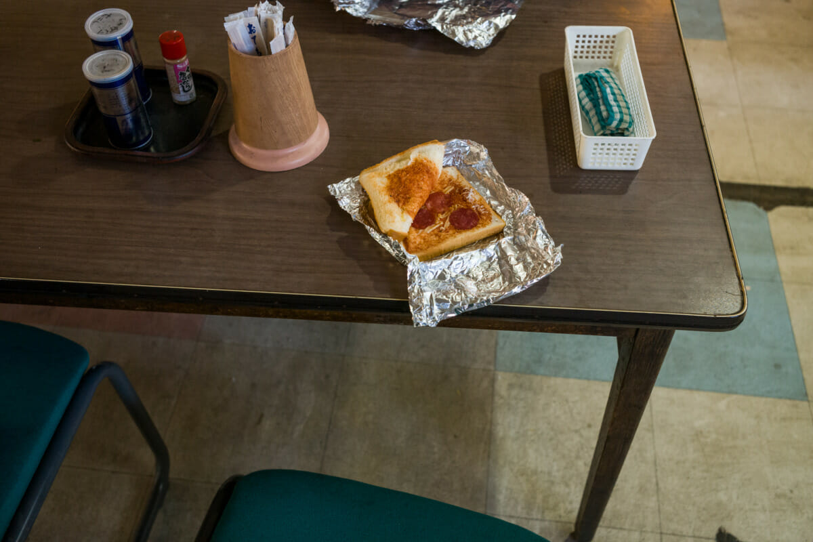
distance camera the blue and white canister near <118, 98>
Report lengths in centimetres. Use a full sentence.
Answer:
From where the picture was taken, the blue and white canister near <118, 98> is about 114.1cm away.
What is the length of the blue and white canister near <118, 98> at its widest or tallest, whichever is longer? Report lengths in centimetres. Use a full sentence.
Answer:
A ruler laid along the blue and white canister near <118, 98> would read about 12.0cm.
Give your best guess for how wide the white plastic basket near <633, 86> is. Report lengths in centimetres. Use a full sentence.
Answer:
The white plastic basket near <633, 86> is approximately 9.2cm in width.
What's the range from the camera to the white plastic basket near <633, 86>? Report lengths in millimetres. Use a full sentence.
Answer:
The white plastic basket near <633, 86> lies at roughly 1207mm from the camera.
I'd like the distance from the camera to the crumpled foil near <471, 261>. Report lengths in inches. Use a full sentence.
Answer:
Looking through the camera, the crumpled foil near <471, 261> is about 41.9in away.
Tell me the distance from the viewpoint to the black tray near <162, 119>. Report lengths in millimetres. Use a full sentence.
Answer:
The distance from the camera to the black tray near <162, 119> is 1237mm.
